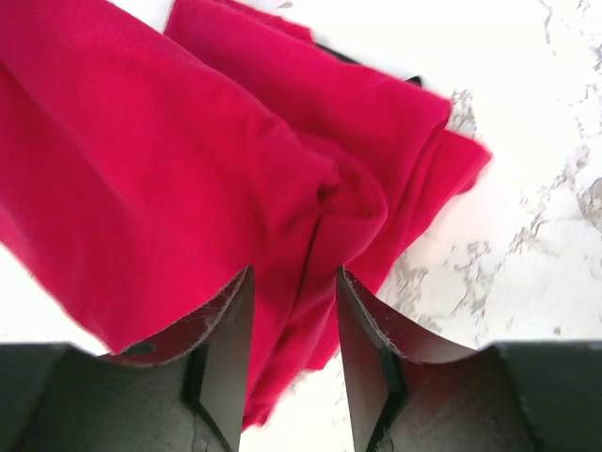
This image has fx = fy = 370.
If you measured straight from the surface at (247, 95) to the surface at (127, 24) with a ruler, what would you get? about 2.8 inches
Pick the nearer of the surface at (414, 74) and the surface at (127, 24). the surface at (127, 24)
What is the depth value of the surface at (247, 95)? about 6.9 inches
